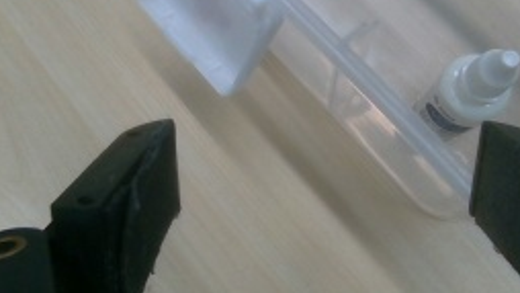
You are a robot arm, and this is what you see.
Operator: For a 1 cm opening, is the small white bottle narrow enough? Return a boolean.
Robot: false
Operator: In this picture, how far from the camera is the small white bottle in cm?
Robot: 17.7 cm
